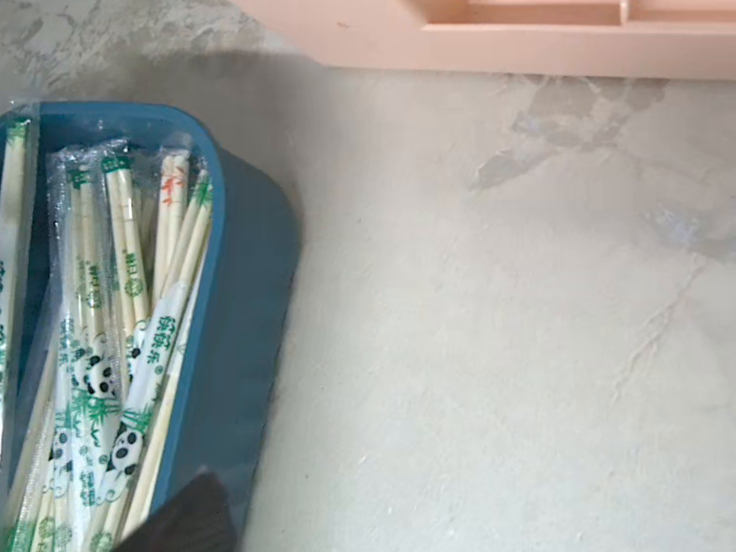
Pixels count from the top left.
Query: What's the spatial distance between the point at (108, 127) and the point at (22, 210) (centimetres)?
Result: 5.8 cm
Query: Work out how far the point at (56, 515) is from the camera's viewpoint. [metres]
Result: 0.336 m
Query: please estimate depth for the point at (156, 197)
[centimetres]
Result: 33.1 cm
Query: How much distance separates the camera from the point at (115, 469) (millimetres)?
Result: 309 mm
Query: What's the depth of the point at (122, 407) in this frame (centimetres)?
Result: 31.6 cm
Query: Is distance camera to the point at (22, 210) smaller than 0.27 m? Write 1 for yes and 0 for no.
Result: 0
